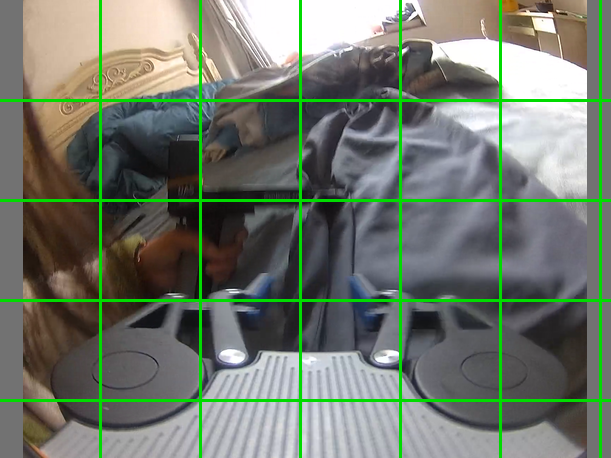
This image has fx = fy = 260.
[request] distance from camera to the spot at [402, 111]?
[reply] 38.1cm.
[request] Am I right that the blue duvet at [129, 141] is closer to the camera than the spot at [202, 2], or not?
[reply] Yes.
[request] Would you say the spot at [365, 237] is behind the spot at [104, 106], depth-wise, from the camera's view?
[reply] No.
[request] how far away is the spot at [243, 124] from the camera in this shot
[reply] 64.8cm.
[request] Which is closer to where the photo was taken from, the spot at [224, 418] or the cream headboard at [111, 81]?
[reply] The spot at [224, 418].
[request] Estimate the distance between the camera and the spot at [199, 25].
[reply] 178.7cm.
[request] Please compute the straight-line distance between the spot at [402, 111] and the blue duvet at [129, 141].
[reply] 99.9cm.
